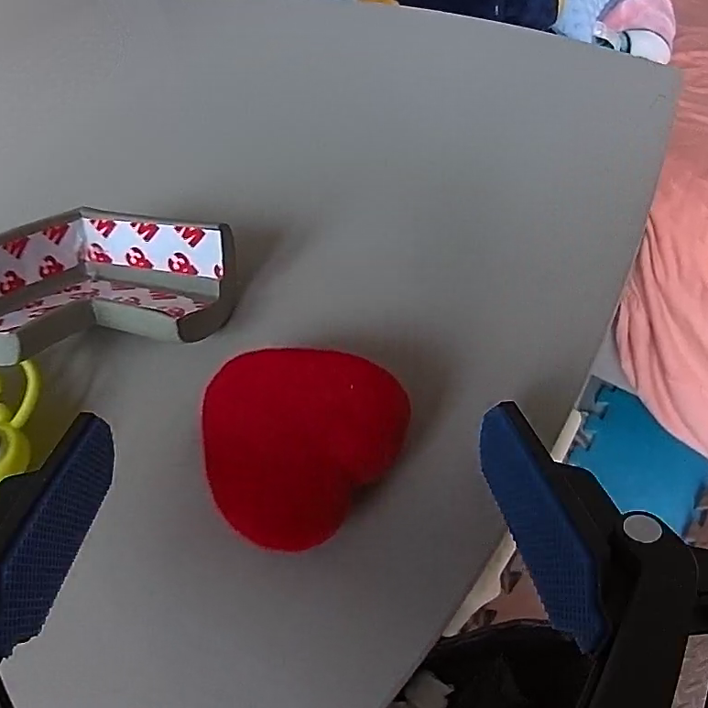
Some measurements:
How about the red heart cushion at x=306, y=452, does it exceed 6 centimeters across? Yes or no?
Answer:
No.
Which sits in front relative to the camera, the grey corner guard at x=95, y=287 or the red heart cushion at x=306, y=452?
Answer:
The red heart cushion is the nearer one.
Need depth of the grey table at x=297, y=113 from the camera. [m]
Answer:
It's roughly 0.244 meters from the lens.
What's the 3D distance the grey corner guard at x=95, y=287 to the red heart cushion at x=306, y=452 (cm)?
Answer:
8.2 centimeters or so.
